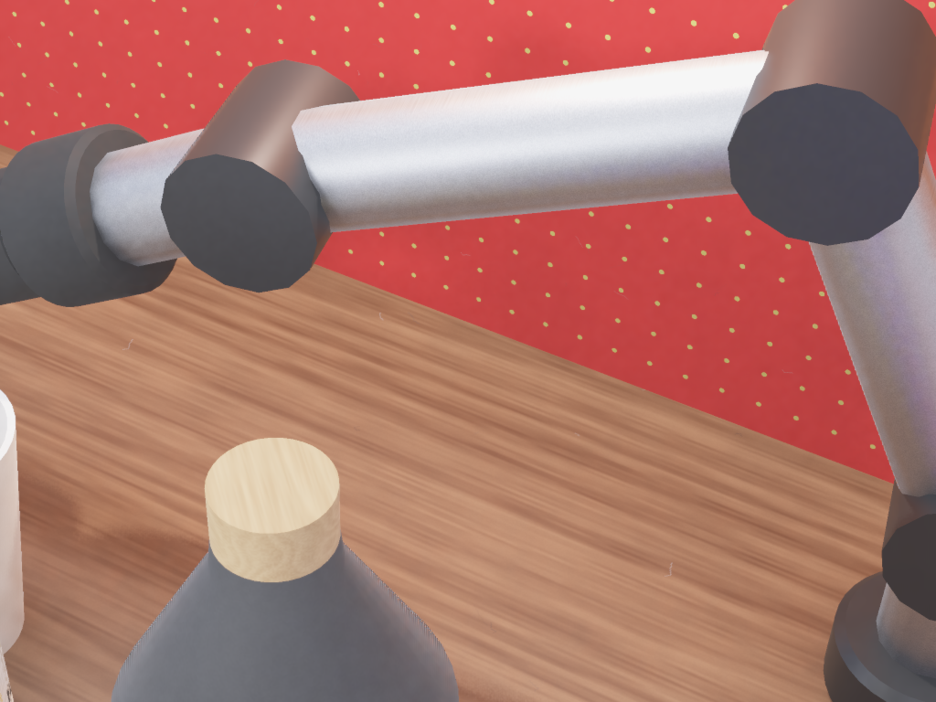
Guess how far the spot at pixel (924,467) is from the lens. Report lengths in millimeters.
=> From the lens, the spot at pixel (924,467) is about 646 mm away.
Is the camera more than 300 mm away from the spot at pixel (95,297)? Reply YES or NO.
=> YES
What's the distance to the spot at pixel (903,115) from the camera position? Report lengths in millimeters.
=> As far as I can tell, the spot at pixel (903,115) is 551 mm from the camera.
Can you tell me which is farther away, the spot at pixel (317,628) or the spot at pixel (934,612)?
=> Comparing the spot at pixel (317,628) with the spot at pixel (934,612), the object at greater depth is the spot at pixel (934,612).
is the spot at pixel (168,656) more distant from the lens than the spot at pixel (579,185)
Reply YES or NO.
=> NO
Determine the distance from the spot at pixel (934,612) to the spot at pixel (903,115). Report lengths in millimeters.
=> The distance from the spot at pixel (934,612) to the spot at pixel (903,115) is 217 mm.
